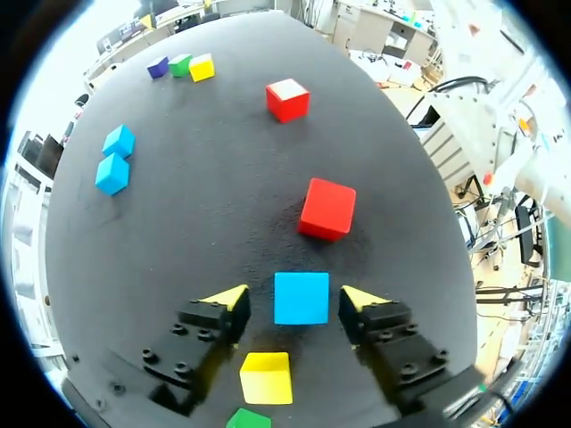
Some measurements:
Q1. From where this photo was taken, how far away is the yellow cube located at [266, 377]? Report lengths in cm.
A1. Approx. 8.2 centimetres

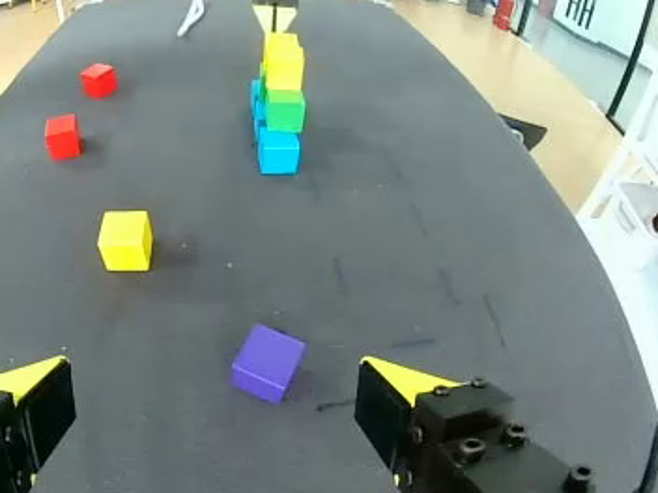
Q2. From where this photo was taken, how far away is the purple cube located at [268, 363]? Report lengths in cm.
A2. Approx. 19.3 centimetres

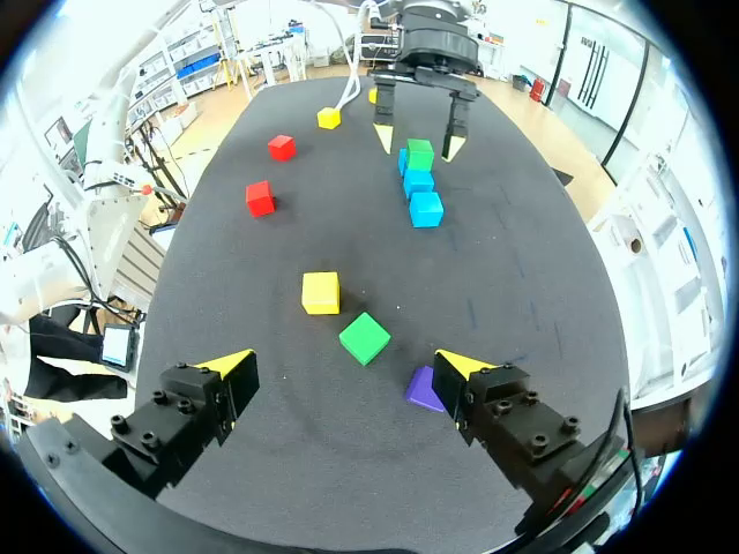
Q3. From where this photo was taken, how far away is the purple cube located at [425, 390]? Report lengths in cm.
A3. Approx. 16.3 centimetres

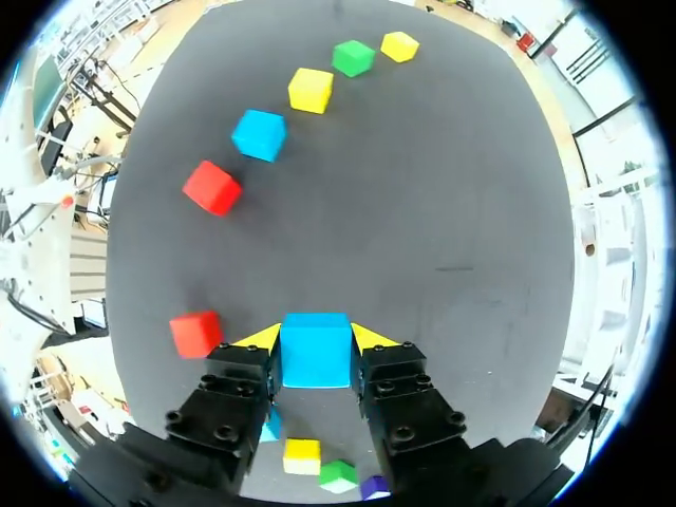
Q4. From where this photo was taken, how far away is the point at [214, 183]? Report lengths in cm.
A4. Approx. 14.3 centimetres

